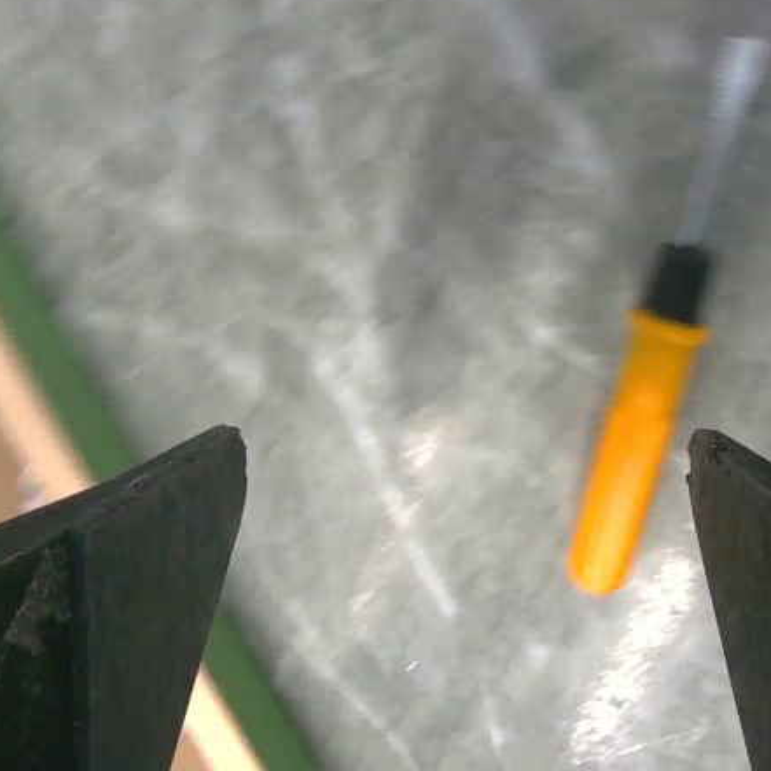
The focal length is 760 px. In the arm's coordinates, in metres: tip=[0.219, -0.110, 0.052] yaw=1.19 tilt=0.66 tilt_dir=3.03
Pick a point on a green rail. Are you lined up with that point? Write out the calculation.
Green rail: at (2, 299)
Spot straight below the gripper: (507, 379)
Gap right in the picture ≈ -0.134 m
Gap up in the picture ≈ 0.019 m
Picture right, in the arm's axes = (cos(yaw), sin(yaw)) = (cos(1.19), sin(1.19)) = (0.372, 0.928)
Picture up, in the arm's axes = (-sin(yaw), cos(yaw)) = (-0.928, 0.372)
Move = gap right * picture right + gap up * picture up = -0.134 * (0.372, 0.928) + 0.019 * (-0.928, 0.372) = (-0.067, -0.117) m
Target = tip + move = (0.219, -0.110) + (-0.067, -0.117) = (0.152, -0.227) m
Length of the move = sqrt((-0.067)^2 + (-0.117)^2) = 0.135 m
Lined up (within 0.02 m)? 0.135 >= 0.02, so no
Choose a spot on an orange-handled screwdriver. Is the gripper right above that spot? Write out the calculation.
Orange-handled screwdriver: at (637, 439)
Spot straight below the gripper: (507, 379)
Gap right in the picture ≈ 0.034 m
Gap up in the picture ≈ -0.009 m
Picture right, in the arm's axes = (cos(yaw), sin(yaw)) = (cos(1.19), sin(1.19)) = (0.372, 0.928)
Picture up, in the arm's axes = (-sin(yaw), cos(yaw)) = (-0.928, 0.372)
Move = gap right * picture right + gap up * picture up = 0.034 * (0.372, 0.928) + (-0.009) * (-0.928, 0.372) = (0.021, 0.028) m
Target = tip + move = (0.219, -0.110) + (0.021, 0.028) = (0.240, -0.082) m
Length of the move = sqrt(0.021^2 + 0.028^2) = 0.035 m
Lined up (within 0.02 m)? 0.035 >= 0.02, so no
